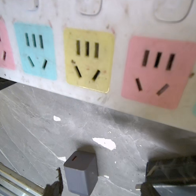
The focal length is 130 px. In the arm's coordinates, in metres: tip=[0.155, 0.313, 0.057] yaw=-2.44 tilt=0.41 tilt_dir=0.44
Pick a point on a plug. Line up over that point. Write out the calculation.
Plug: at (80, 174)
Spot straight below the gripper: (117, 148)
Gap right in the picture ≈ -0.030 m
Gap up in the picture ≈ -0.020 m
Picture right, in the arm's axes = (cos(yaw), sin(yaw)) = (cos(-2.44), sin(-2.44)) = (-0.764, -0.645)
Picture up, in the arm's axes = (-sin(yaw), cos(yaw)) = (0.645, -0.764)
Move = gap right × picture right + gap up × picture up = -0.030 × (-0.764, -0.645) + (-0.020) × (0.645, -0.764) = (0.010, 0.035) m
New position = tip + move = (0.155, 0.313) + (0.010, 0.035) = (0.165, 0.348) m
Length of the move = √(0.010² + 0.035²) = 0.036 m
Already lined up (within 0.02 m)? 0.036 ≥ 0.02, so no
